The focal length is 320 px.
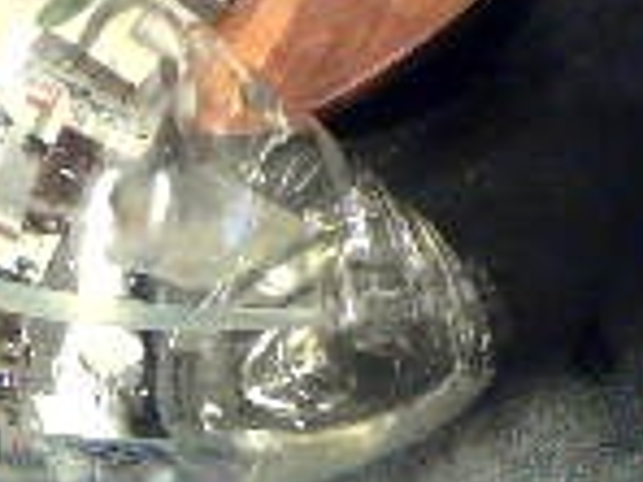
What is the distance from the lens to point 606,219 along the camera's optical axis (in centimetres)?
8.1

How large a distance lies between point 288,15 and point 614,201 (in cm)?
19.6

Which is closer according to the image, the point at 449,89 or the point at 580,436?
the point at 580,436

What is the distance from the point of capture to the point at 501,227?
10.3 cm

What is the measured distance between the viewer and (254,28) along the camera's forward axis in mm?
195

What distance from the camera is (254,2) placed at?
8.59 inches

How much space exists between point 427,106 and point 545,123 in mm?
54

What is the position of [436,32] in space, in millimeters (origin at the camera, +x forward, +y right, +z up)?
(92, 39, 70)

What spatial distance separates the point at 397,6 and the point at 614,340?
14.8 centimetres

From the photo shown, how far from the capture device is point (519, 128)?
108 millimetres

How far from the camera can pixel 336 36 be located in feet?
0.43

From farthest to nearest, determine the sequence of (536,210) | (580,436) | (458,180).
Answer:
(458,180)
(536,210)
(580,436)

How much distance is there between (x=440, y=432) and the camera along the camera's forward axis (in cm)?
9.5

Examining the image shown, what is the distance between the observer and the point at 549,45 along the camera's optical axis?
106mm

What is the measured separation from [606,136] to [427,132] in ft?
0.24

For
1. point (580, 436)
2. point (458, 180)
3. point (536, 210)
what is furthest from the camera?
point (458, 180)

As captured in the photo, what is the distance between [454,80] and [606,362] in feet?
0.42

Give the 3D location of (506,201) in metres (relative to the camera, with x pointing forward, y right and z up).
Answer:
(0.105, 0.066, 0.013)

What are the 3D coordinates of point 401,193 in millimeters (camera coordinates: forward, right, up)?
(132, 34, 20)

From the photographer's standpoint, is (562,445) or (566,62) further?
(566,62)

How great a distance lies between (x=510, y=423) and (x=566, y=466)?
0.91 inches

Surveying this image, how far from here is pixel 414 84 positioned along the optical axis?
0.14 meters

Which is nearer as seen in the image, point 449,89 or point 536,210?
point 536,210
